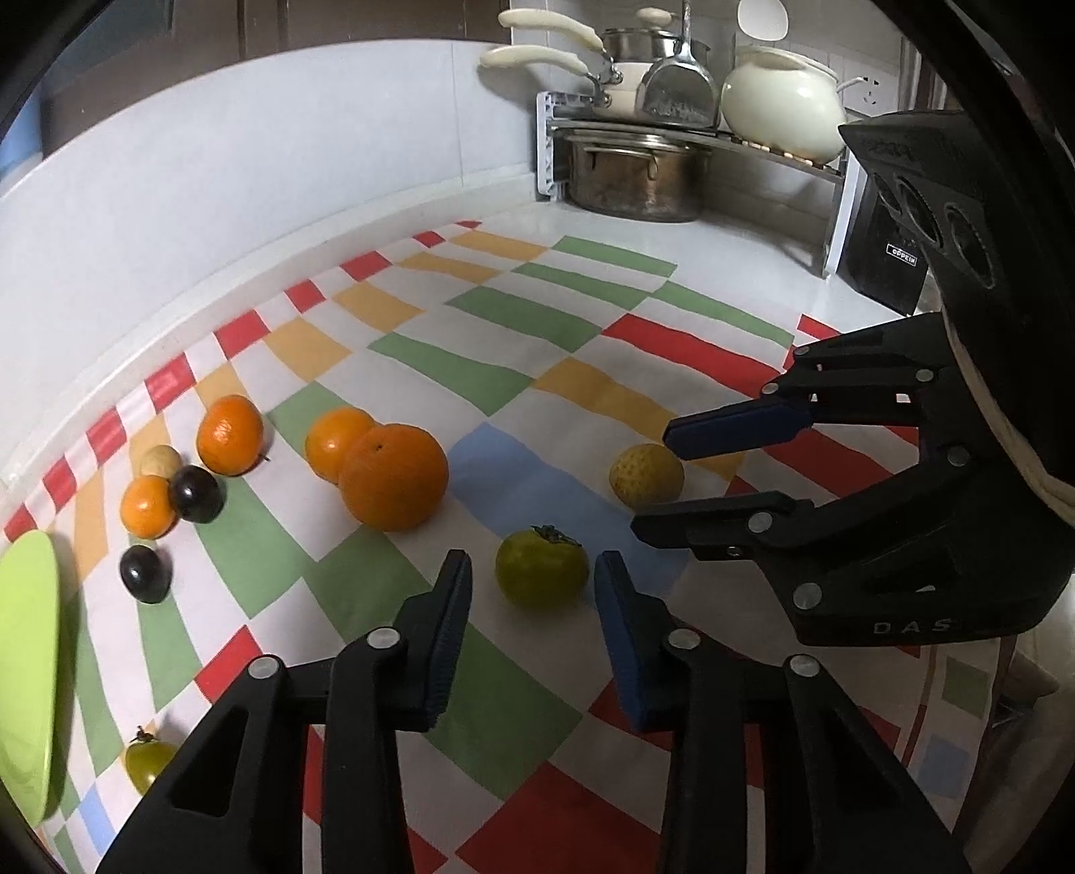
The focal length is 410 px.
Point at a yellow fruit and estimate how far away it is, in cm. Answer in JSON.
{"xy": [647, 476], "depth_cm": 14.3}
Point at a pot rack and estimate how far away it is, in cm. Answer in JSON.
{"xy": [545, 146], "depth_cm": 43.1}
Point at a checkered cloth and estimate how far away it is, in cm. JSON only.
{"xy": [511, 323], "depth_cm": 25.5}
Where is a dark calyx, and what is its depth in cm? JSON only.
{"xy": [553, 534], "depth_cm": 12.6}
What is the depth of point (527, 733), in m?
0.10
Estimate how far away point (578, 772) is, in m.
0.09
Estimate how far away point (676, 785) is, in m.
0.04
